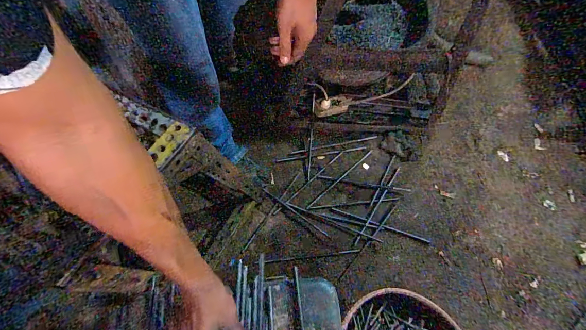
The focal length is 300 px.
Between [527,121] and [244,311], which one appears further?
[527,121]

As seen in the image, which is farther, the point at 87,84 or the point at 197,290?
the point at 197,290

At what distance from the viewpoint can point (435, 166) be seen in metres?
1.00

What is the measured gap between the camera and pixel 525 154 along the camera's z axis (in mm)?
1021

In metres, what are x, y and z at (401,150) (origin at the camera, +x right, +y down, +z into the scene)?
(0.366, -0.048, 1.001)

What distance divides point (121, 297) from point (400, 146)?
34.50 inches

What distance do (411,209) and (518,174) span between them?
1.370 ft

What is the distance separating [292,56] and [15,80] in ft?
1.22

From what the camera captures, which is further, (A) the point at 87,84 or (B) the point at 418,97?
(B) the point at 418,97

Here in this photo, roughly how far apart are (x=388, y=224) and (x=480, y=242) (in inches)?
11.11

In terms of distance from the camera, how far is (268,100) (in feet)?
3.14

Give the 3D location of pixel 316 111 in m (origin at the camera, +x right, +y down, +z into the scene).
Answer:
(0.079, -0.182, 1.004)

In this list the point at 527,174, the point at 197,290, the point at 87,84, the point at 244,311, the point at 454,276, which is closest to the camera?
the point at 87,84

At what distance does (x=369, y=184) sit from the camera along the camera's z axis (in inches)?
37.59

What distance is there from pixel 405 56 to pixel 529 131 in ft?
1.66

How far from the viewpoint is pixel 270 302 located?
0.47 metres

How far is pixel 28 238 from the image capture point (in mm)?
356

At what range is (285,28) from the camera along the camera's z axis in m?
0.43

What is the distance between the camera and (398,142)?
100.6 cm

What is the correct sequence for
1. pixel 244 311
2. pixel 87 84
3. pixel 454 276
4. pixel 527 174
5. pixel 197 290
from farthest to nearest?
pixel 527 174
pixel 454 276
pixel 244 311
pixel 197 290
pixel 87 84

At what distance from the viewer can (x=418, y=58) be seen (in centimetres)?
102.8

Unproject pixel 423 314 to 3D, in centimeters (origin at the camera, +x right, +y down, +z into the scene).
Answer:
(29.5, 33.9, 67.0)

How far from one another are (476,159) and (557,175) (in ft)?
0.78
